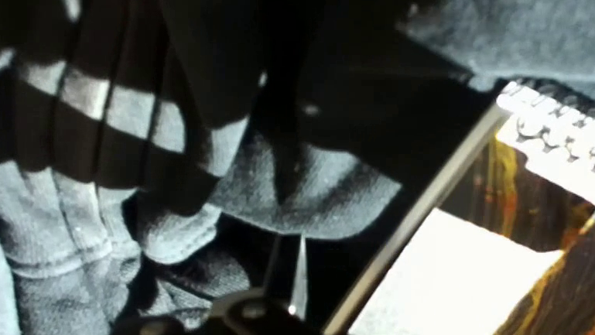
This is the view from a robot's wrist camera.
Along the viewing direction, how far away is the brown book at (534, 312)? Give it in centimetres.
approximately 19.2cm

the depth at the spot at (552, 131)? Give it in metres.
approximately 0.152m

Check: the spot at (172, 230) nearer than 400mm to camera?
yes

